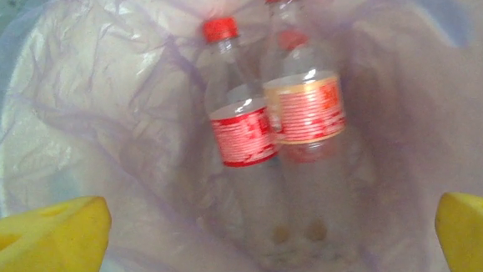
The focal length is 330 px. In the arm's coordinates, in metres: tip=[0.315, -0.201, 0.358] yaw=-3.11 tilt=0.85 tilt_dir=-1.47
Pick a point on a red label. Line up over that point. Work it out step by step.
Red label: at (244, 138)
Going straight down, the gripper lands at: (290, 225)
Offset right in the picture ≈ -0.037 m
Offset up in the picture ≈ 0.068 m
Picture right, in the arm's axes = (cos(yaw), sin(yaw)) = (cos(-3.11), sin(-3.11)) = (-1.000, -0.032)
Picture up, in the arm's axes = (-sin(yaw), cos(yaw)) = (0.032, -1.000)
Move = offset right * picture right + offset up * picture up = -0.037 * (-1.000, -0.032) + 0.068 * (0.032, -1.000) = (0.039, -0.067) m
Goal = tip + move = (0.315, -0.201) + (0.039, -0.067) = (0.354, -0.268) m
Distance to move = sqrt(0.039^2 + (-0.067)^2) = 0.078 m
Lined up before moving (within 0.02 m)? 0.078 >= 0.02, so no
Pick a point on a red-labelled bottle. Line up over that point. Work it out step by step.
Red-labelled bottle: at (234, 103)
Going straight down, the gripper lands at: (290, 225)
Offset right in the picture ≈ -0.044 m
Offset up in the picture ≈ 0.097 m
Picture right, in the arm's axes = (cos(yaw), sin(yaw)) = (cos(-3.11), sin(-3.11)) = (-1.000, -0.032)
Picture up, in the arm's axes = (-sin(yaw), cos(yaw)) = (0.032, -1.000)
Move = offset right * picture right + offset up * picture up = -0.044 * (-1.000, -0.032) + 0.097 * (0.032, -1.000) = (0.047, -0.096) m
Goal = tip + move = (0.315, -0.201) + (0.047, -0.096) = (0.362, -0.297) m
Distance to move = sqrt(0.047^2 + (-0.096)^2) = 0.107 m
Lined up before moving (within 0.02 m)? 0.107 >= 0.02, so no
